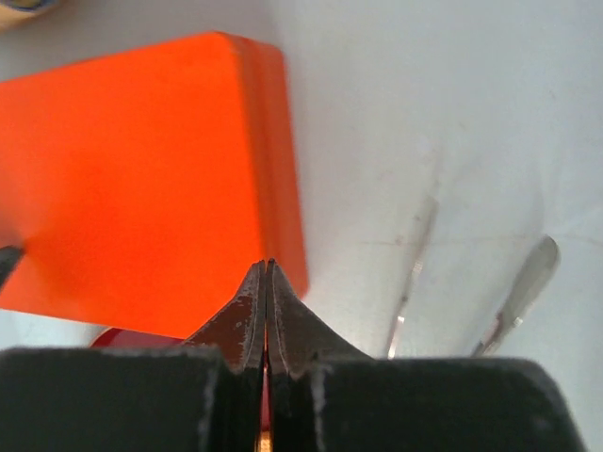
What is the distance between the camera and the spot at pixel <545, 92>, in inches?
Approximately 9.6 in.
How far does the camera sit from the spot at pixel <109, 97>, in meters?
Approximately 0.254 m.
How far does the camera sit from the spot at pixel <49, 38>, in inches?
Approximately 13.5 in.
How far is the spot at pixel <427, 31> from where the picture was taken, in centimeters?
Approximately 25.2 cm.
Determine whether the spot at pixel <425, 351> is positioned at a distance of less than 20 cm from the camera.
No.
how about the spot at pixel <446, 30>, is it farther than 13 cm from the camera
Yes.
